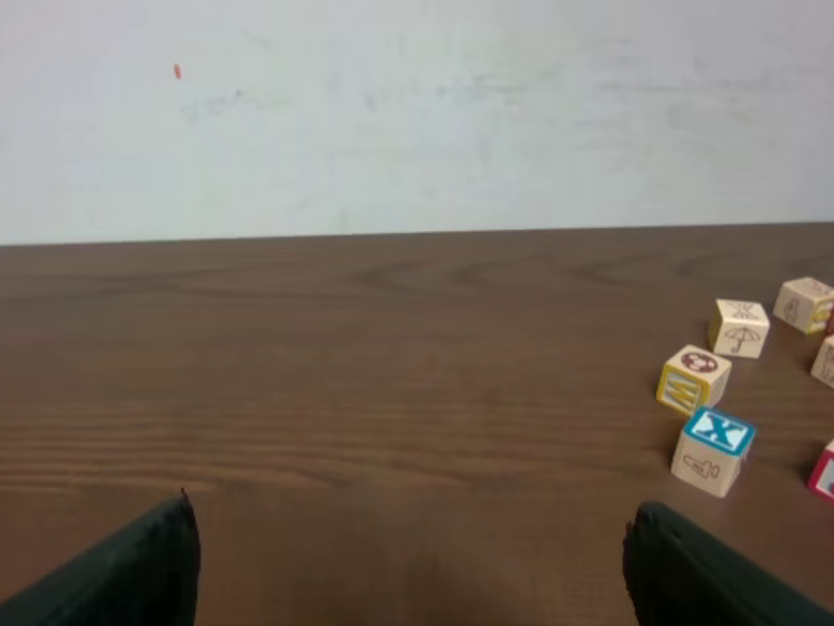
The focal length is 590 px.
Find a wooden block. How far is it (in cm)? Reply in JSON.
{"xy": [693, 377], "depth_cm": 34.5}
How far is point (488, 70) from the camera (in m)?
0.527
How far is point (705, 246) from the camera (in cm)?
56.3
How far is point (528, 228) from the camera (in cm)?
60.9
